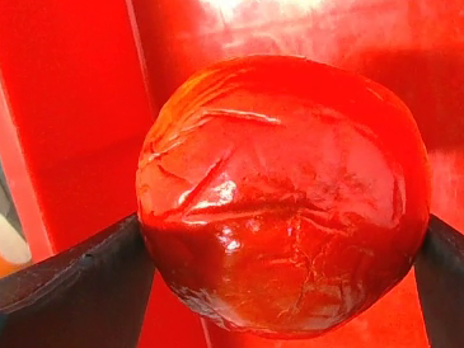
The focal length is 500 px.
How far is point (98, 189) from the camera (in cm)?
20.8
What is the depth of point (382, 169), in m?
0.112
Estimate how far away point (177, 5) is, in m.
0.223
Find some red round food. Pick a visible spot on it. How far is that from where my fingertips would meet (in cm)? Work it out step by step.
Where the fingertips would meet: pixel (283, 224), depth: about 14.9 cm
Red round food: pixel (284, 177), depth: about 10.8 cm
Ahead = object depth - fingertip depth = 10.8 - 14.9 = -4.1 cm
Right of the fingertips: about 0.2 cm
Down from the fingertips: about -1.5 cm
Distance = sqrt(ahead^2 + right^2 + down^2) = sqrt((-4.1)^2 + 0.2^2 + (-1.5)^2) = 4.4 cm
